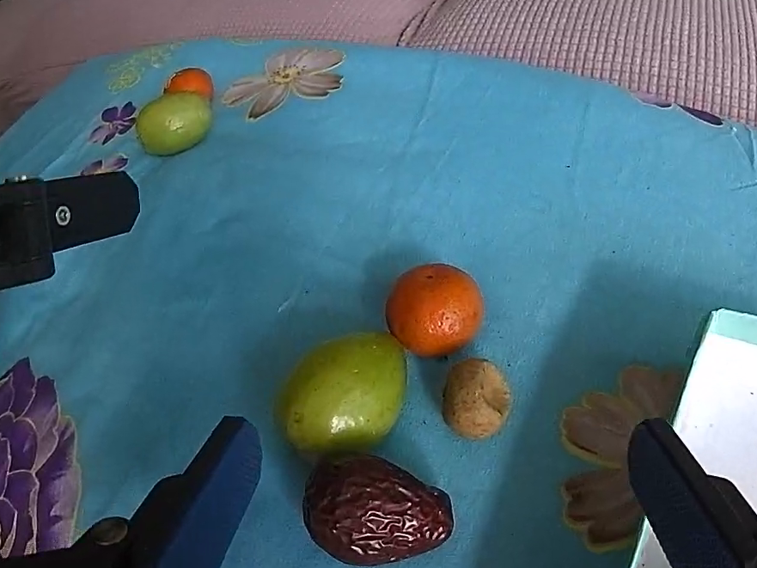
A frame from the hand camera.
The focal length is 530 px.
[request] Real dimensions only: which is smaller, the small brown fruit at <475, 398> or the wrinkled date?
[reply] the small brown fruit
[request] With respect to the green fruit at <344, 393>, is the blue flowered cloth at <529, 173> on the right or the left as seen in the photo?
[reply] right
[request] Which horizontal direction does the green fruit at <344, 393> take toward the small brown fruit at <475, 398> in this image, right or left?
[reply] right
